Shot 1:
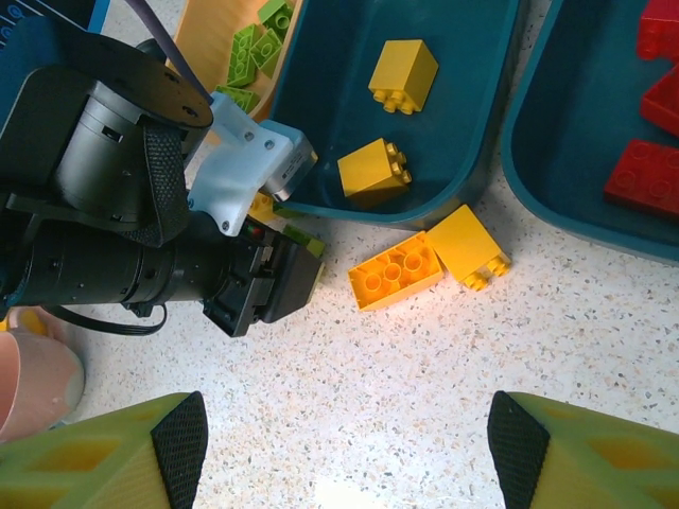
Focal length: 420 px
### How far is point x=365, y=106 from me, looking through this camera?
Roughly 34.4 centimeters

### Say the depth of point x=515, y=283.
Roughly 25.8 centimeters

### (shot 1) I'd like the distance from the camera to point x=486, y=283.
Roughly 25.9 centimeters

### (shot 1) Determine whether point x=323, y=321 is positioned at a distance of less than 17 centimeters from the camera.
No

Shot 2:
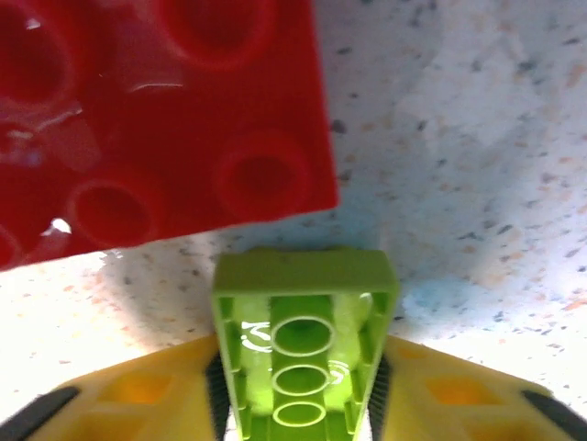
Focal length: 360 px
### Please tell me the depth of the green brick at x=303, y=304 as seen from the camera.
Roughly 6.5 centimeters

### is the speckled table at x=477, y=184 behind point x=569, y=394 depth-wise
No

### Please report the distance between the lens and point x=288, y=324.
Roughly 7.2 centimeters

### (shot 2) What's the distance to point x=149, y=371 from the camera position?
Roughly 6.9 centimeters

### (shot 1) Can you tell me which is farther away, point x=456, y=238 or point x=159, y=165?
Point x=456, y=238

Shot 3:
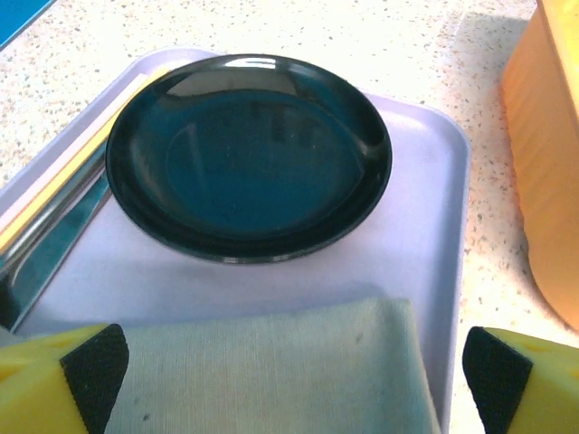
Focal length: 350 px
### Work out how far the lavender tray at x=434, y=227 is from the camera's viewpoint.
Roughly 18.7 centimeters

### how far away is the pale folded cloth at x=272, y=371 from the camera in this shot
Roughly 12.7 centimeters

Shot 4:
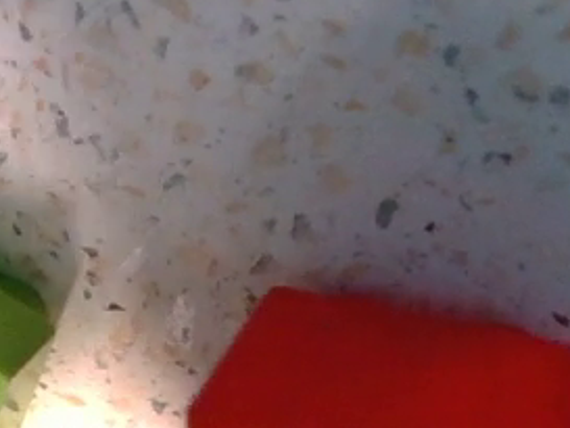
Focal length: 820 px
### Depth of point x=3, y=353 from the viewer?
Roughly 9.0 centimeters

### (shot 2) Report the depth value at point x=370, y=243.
Roughly 7.2 centimeters

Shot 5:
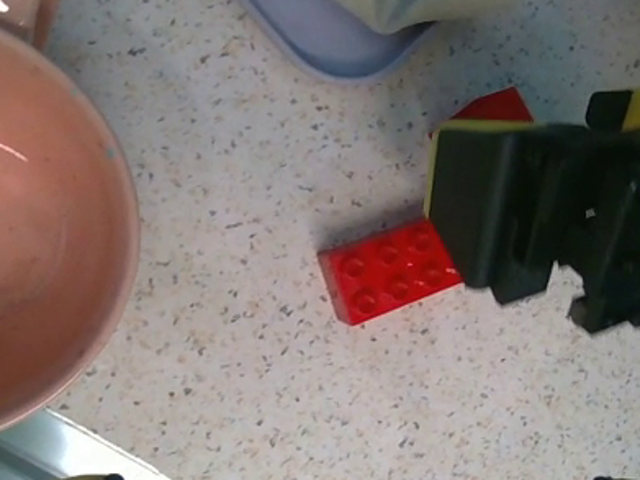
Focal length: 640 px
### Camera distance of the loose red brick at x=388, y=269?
Roughly 26.8 centimeters

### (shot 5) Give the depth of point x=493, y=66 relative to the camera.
Roughly 30.2 centimeters

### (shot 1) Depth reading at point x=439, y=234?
Roughly 25.7 centimeters

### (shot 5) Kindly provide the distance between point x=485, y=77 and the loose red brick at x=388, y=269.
Roughly 10.7 centimeters

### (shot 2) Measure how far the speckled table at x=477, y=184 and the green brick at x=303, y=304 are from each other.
Roughly 3.9 centimeters

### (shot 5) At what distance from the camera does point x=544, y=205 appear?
Roughly 18.6 centimeters

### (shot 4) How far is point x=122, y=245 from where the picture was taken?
Roughly 9.3 centimeters

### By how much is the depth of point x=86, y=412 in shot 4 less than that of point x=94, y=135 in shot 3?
9.5 centimeters

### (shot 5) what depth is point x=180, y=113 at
Roughly 26.2 centimeters

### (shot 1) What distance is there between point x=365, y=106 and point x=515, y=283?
Roughly 18.8 centimeters

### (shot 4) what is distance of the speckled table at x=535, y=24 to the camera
Roughly 6.6 centimeters

